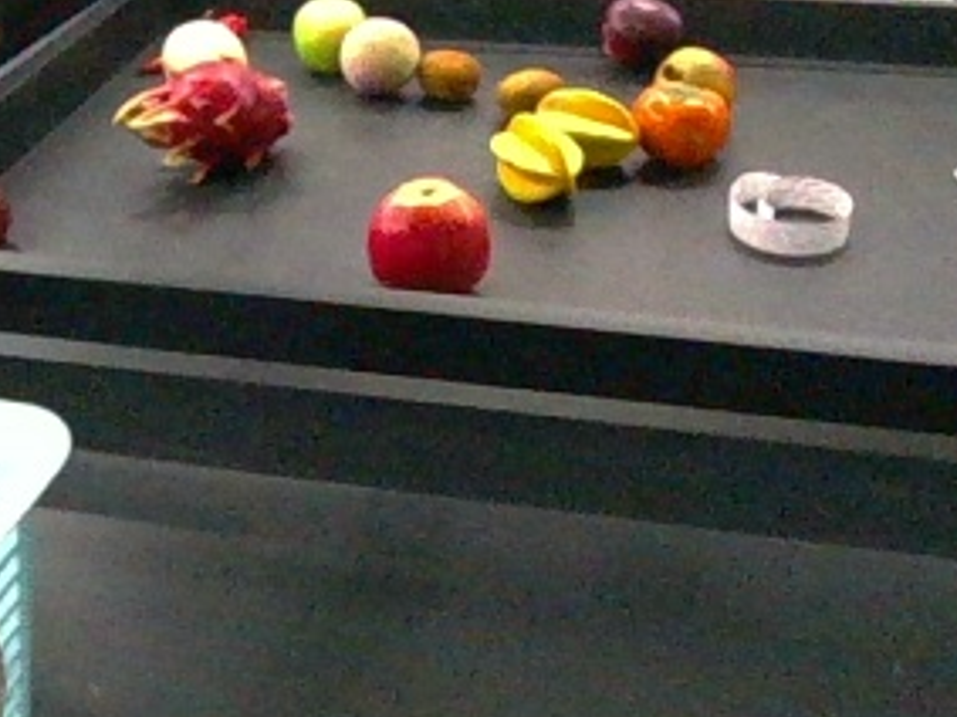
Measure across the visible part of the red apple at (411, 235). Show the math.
Actual size: about 9.0 cm
Opposite edges: (370, 235), (488, 235)
Apparent size = 488 - 370 = 118 px
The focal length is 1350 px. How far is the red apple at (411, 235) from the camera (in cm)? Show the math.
Depth = focal length * actual size / apparent size = 1350 * 9.0 / 118 = 103.0 cm
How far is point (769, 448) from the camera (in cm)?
75.0
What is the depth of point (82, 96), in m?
1.429
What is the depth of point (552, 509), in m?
0.798
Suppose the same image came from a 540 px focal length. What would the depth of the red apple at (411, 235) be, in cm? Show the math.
Depth = focal length * actual size / apparent size = 540 * 9.0 / 118 = 41.2 cm
